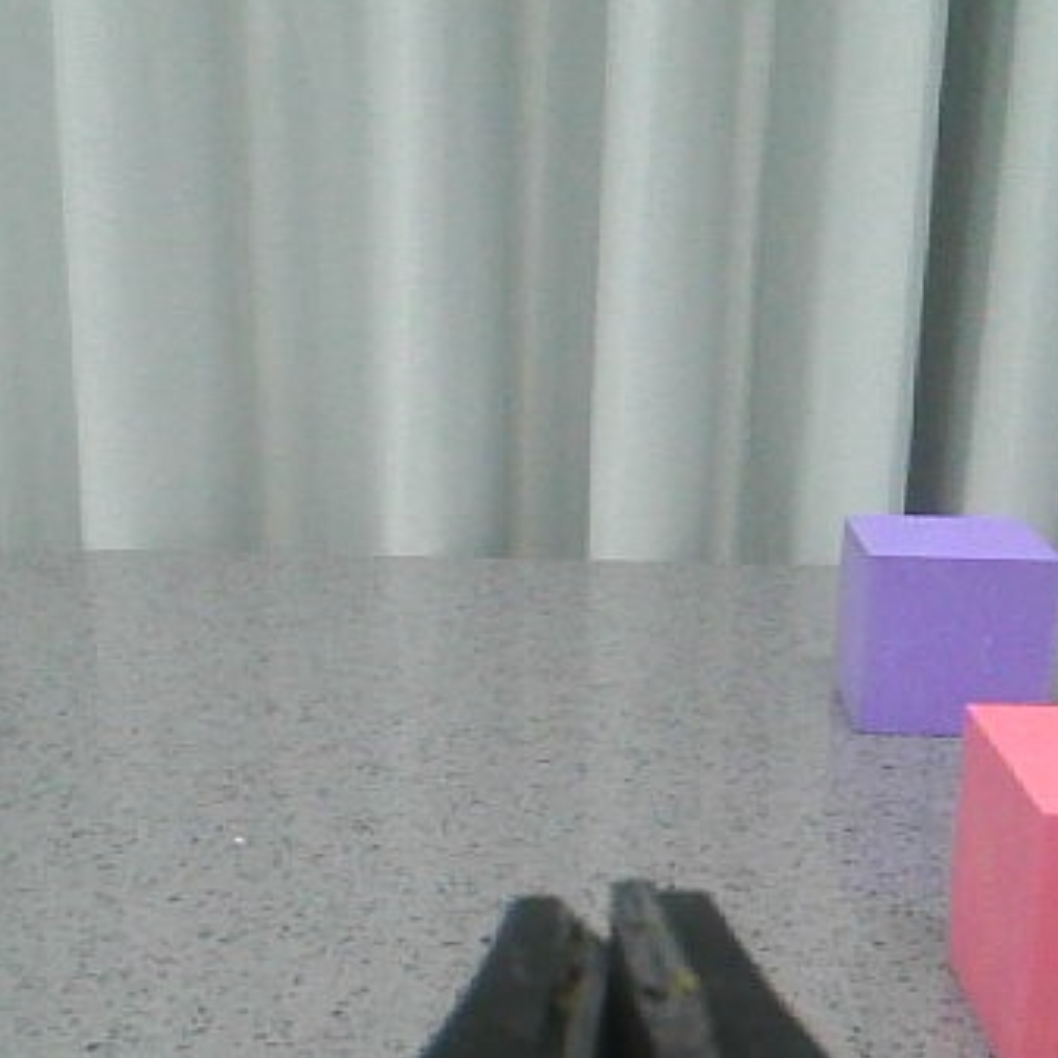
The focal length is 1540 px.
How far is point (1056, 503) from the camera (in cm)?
71.3
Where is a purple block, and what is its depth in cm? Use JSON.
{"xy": [946, 598], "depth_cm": 47.9}
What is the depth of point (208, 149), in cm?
66.9
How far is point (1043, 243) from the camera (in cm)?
66.7
